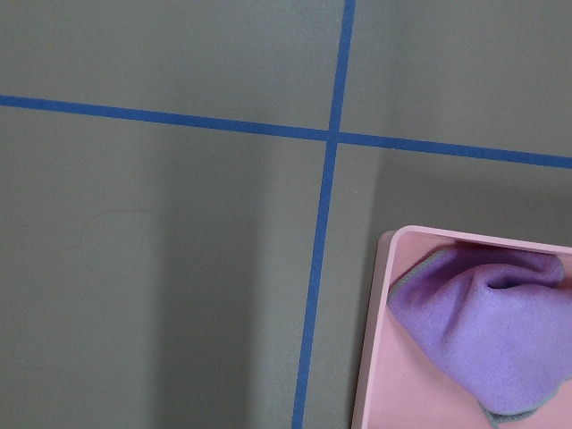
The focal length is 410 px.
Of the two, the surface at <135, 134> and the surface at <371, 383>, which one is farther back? the surface at <135, 134>
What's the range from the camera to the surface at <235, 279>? 39.1 centimeters
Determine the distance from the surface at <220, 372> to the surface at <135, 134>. 24.0 centimeters
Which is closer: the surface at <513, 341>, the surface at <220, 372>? the surface at <513, 341>
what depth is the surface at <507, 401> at 33.8 centimeters
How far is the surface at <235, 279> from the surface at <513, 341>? 24.2 centimeters
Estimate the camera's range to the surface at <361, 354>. 38.7 centimeters
